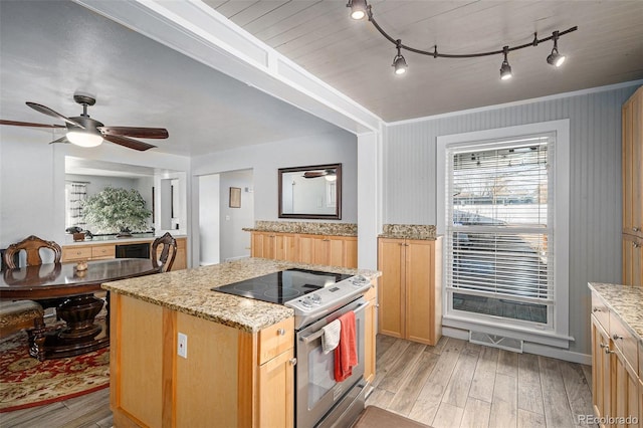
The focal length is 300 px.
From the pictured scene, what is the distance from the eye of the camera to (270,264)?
2.67 m

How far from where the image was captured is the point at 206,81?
2.64 meters

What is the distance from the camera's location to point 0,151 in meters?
3.86

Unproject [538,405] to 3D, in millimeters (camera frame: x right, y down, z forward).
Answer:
(1595, 1410, 2230)

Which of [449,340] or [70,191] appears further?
[70,191]

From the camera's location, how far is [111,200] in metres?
6.07

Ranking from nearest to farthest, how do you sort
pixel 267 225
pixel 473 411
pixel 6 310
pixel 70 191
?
pixel 473 411
pixel 6 310
pixel 267 225
pixel 70 191

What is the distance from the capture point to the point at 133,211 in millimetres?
6191

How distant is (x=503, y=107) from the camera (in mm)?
3096

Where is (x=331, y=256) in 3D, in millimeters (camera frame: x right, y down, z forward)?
(125, 559, 3965)

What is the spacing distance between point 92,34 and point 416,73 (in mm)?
2252

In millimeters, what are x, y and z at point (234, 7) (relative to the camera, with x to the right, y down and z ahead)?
(-459, -1089, 1598)

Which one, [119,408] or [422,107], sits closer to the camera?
[119,408]

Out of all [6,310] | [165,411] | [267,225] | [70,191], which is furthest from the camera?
[70,191]

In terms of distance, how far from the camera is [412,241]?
3.35 m

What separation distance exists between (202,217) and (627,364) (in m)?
7.73

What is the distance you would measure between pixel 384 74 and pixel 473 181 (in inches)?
67.6

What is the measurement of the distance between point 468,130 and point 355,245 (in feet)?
6.05

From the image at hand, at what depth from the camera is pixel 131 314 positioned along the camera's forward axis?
1839 mm

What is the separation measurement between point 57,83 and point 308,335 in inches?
121

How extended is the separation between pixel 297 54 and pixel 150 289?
179cm

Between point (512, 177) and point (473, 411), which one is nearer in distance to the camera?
point (473, 411)

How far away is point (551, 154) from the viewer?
9.71 ft
